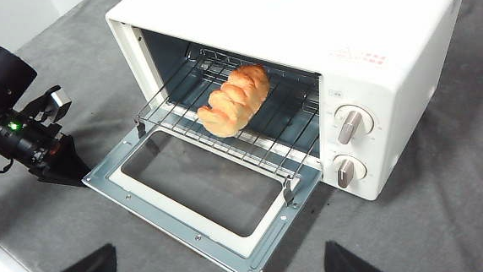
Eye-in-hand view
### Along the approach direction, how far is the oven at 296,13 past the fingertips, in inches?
12.7 inches.

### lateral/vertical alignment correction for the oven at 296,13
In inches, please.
Right: 3.1 inches and up: 2.9 inches.

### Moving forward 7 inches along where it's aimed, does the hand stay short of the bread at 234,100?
Yes.

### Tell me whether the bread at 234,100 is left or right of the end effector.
Right.

